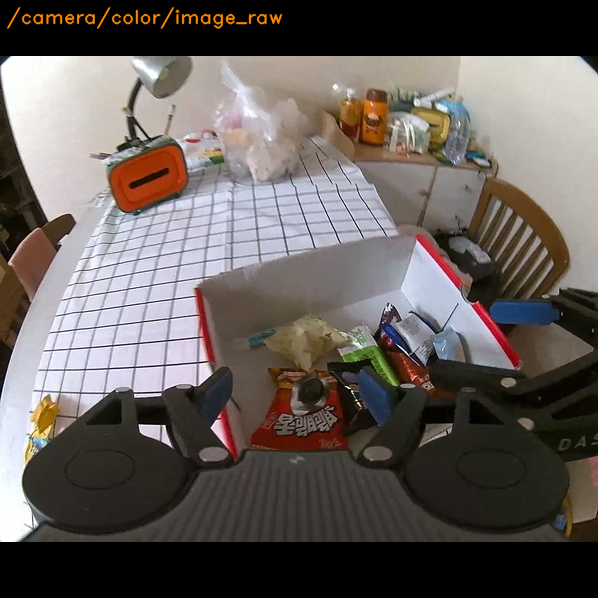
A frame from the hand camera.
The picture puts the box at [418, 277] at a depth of 35cm.
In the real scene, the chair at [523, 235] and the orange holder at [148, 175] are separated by 114cm, point to point.
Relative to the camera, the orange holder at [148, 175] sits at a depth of 52cm.
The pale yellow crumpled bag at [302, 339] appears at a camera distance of 30cm.
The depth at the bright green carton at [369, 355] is 31cm.
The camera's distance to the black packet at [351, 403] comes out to 26cm.
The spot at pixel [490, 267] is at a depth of 81cm.
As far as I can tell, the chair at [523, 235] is 71cm from the camera.
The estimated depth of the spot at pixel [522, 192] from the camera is 64cm.
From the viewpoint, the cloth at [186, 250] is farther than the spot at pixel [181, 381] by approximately 16cm.
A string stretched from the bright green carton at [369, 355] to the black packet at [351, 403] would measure 7cm.
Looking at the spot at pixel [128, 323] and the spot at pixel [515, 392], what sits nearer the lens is the spot at pixel [515, 392].
